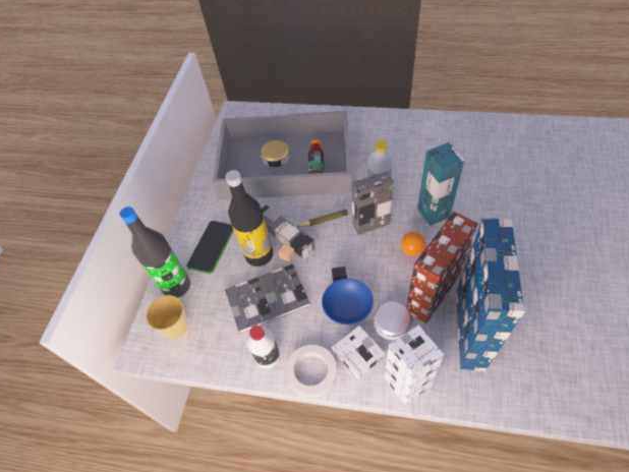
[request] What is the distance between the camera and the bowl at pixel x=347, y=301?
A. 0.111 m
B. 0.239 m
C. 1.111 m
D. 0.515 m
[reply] C
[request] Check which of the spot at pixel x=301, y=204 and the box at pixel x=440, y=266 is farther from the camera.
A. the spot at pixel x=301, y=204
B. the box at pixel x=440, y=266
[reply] A
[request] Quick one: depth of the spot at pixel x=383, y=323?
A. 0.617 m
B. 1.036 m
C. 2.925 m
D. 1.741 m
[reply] B
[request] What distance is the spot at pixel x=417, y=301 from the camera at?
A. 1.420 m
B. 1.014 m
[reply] B
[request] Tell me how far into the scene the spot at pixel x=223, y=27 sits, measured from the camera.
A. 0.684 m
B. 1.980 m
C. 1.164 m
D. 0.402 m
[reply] B
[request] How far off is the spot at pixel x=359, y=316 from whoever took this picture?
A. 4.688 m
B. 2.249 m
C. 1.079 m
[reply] C
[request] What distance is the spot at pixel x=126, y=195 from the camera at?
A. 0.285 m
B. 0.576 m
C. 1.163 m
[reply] C
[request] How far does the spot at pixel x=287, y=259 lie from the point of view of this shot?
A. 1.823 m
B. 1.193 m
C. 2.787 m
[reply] B
